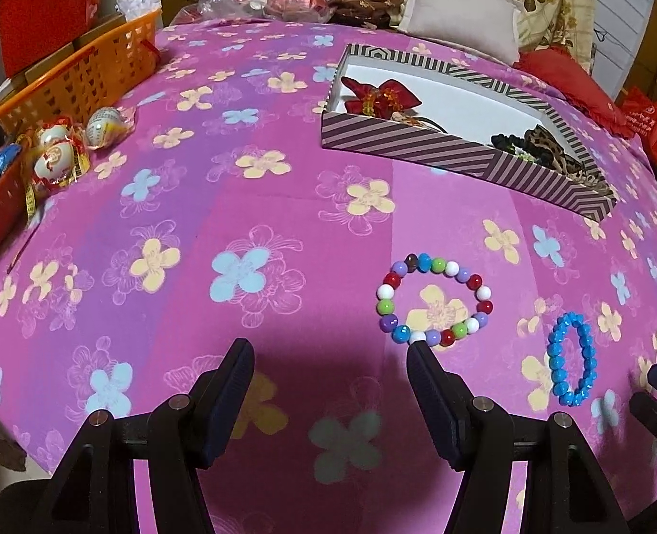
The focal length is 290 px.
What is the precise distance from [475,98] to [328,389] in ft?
1.38

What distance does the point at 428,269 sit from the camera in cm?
17.6

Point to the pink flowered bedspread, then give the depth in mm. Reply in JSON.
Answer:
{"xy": [219, 212], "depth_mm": 196}

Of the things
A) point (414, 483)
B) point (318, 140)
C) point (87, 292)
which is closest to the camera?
point (414, 483)

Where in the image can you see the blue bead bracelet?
[570,360]

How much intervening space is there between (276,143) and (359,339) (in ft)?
0.60

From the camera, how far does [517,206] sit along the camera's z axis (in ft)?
0.73

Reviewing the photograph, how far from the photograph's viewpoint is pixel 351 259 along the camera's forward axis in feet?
0.59

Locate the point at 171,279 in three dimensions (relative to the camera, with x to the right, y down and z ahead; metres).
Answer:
(-0.098, 0.008, 0.166)

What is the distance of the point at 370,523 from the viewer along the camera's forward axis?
4.00 inches

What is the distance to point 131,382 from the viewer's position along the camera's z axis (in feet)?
0.43

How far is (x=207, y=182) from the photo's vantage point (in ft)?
0.69

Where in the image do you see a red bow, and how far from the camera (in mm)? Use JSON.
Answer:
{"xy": [381, 97], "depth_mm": 242}

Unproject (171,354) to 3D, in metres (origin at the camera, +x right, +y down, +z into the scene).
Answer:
(-0.087, 0.048, 0.142)

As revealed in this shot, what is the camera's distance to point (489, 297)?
166 mm

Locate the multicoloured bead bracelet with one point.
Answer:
(434, 306)

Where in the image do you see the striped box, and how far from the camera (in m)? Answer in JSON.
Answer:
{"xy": [467, 157], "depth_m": 0.216}

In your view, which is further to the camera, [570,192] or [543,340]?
[570,192]

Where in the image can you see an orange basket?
(80,78)

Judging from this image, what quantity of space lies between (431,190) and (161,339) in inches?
8.62

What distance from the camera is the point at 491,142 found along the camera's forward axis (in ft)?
0.83

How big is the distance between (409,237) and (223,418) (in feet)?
0.52

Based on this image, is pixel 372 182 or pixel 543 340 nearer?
pixel 543 340
